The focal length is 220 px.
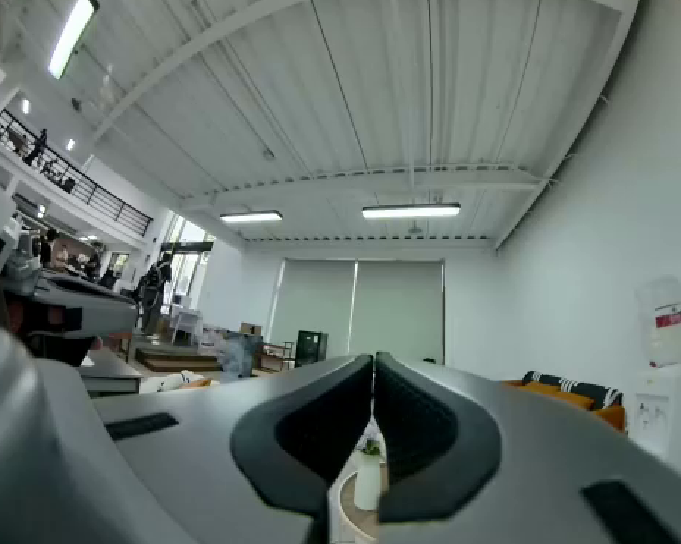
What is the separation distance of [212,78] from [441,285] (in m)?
3.962

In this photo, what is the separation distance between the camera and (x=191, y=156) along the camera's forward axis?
2478 mm

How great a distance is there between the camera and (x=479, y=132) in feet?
4.770

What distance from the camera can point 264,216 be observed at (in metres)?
3.004

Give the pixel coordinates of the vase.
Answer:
[367, 474]

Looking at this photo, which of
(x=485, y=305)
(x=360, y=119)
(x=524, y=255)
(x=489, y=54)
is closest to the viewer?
(x=489, y=54)

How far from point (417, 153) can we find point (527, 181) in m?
1.207

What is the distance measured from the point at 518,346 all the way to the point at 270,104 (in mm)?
3975

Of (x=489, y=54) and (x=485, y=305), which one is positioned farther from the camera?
(x=485, y=305)

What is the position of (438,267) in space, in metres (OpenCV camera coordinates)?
(1.651, -0.053, 3.538)

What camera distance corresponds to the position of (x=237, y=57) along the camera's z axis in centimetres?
120.1

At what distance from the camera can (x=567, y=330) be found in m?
1.422

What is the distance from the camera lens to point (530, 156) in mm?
1482

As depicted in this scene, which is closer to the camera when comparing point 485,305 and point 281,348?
point 485,305

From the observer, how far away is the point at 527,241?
2.204 m

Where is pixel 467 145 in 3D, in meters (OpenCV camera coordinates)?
(1.153, -1.164, 1.636)

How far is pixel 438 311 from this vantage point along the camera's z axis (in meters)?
3.398

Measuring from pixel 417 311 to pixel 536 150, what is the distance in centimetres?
284.5
